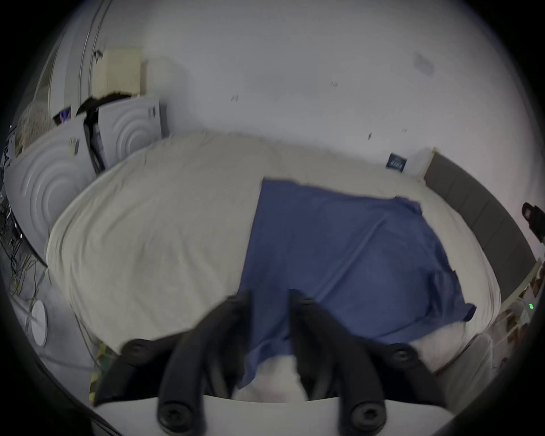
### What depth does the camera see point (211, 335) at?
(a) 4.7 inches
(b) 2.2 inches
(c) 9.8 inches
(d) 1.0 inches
(b)

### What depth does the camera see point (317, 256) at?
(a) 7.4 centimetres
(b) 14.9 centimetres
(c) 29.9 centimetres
(c)

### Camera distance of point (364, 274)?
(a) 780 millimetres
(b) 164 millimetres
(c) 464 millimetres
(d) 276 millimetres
(d)

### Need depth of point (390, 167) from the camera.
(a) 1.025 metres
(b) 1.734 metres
(a)

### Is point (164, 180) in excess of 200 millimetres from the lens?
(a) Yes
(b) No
(a)

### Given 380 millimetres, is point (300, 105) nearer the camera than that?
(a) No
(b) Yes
(a)

